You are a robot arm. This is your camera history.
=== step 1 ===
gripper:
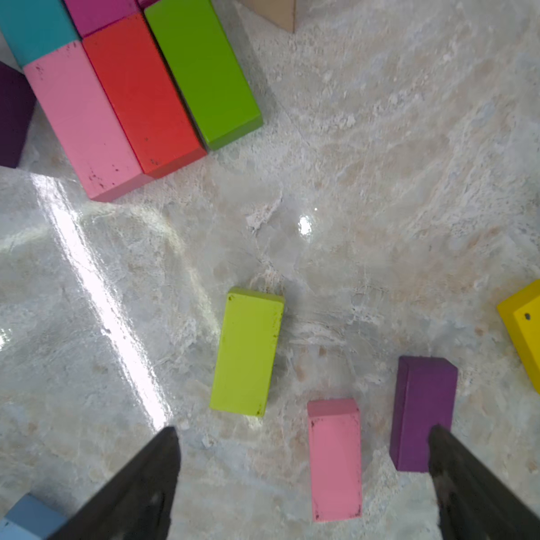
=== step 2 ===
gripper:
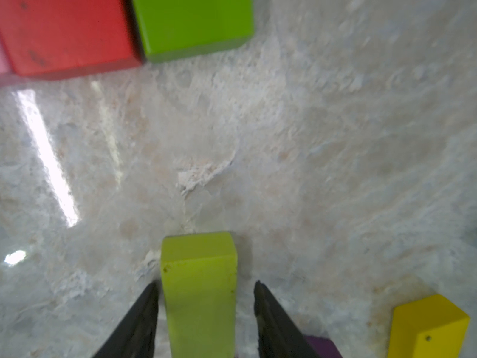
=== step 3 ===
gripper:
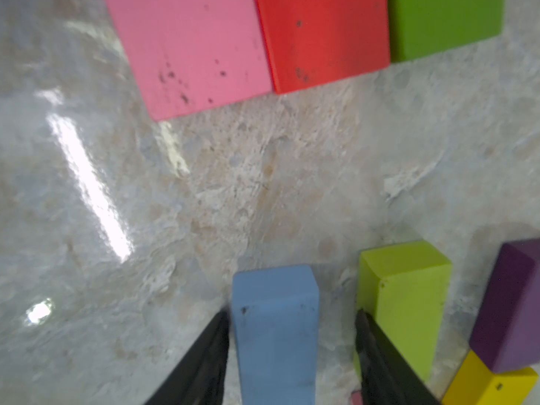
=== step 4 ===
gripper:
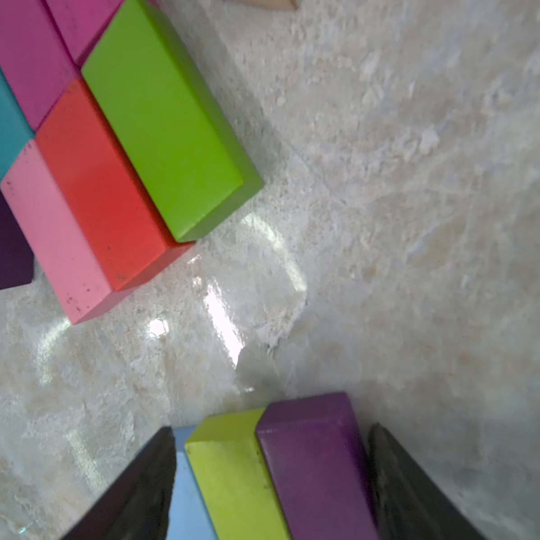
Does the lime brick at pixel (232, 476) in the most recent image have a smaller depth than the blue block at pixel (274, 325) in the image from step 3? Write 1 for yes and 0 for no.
0
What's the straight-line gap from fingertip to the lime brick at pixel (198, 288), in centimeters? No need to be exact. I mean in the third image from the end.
2 centimeters
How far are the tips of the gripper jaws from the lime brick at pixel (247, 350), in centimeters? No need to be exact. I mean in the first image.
7 centimeters
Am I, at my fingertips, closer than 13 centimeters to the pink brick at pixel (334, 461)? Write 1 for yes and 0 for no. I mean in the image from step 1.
1
